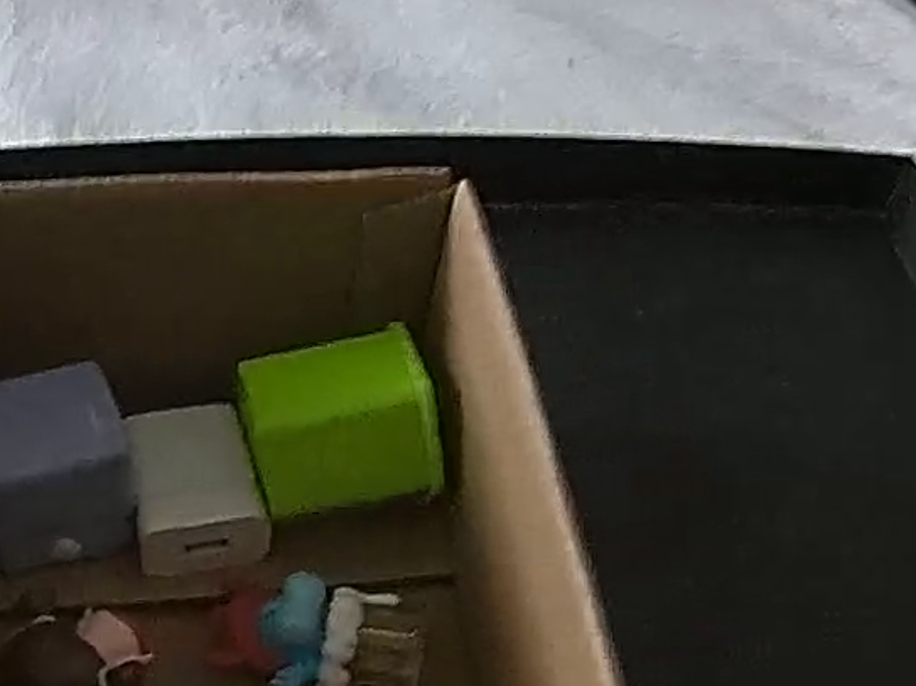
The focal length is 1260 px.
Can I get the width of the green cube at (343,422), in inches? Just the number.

1.9

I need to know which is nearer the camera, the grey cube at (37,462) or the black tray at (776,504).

grey cube

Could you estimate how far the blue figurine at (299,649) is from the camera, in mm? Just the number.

308

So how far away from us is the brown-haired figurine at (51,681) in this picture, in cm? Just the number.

29.0

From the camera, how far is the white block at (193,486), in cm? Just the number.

32.7

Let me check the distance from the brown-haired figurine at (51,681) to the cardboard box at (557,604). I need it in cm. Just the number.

12.0

